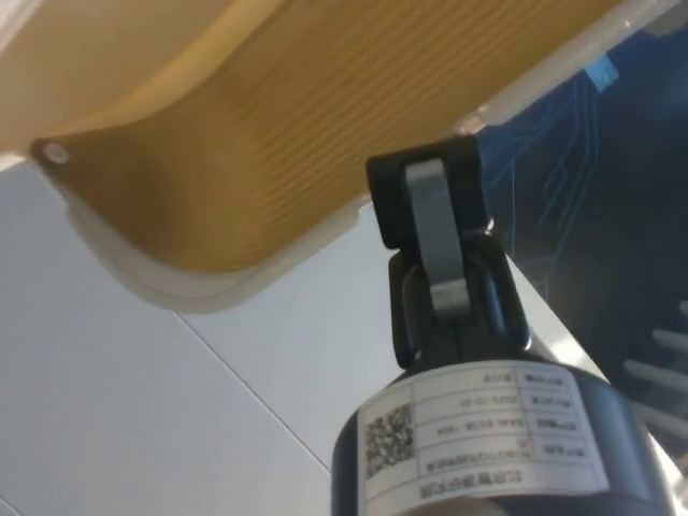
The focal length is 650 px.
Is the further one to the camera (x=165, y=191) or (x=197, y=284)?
(x=165, y=191)

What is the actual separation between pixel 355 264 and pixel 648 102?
1.99m

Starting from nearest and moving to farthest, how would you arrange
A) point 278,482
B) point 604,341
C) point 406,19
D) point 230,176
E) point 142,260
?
point 406,19
point 142,260
point 230,176
point 278,482
point 604,341

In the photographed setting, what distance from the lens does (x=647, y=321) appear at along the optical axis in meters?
2.75

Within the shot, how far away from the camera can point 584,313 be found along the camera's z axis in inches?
105.91

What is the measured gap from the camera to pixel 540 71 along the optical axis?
264 mm

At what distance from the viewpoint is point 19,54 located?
35.7cm

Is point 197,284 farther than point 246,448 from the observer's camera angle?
No

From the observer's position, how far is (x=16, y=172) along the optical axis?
3.508 ft

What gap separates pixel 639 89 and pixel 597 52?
2.69 metres

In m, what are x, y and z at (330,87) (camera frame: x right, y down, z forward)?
(-0.008, -0.095, 0.343)

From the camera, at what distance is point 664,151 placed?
8.821 ft

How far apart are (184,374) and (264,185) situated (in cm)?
87.0

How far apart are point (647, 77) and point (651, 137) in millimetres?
234

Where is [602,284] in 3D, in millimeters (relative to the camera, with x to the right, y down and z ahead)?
(1048, 60, 2691)

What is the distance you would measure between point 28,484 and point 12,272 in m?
0.36

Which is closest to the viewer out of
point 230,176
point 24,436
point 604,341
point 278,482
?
point 230,176

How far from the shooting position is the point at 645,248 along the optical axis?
2714 millimetres

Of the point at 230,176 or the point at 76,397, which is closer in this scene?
the point at 230,176

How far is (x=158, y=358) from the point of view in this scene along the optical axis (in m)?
1.16

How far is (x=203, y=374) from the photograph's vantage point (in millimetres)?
1175

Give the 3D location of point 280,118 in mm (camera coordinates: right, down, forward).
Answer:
(-37, -85, 367)

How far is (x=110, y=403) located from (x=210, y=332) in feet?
0.68
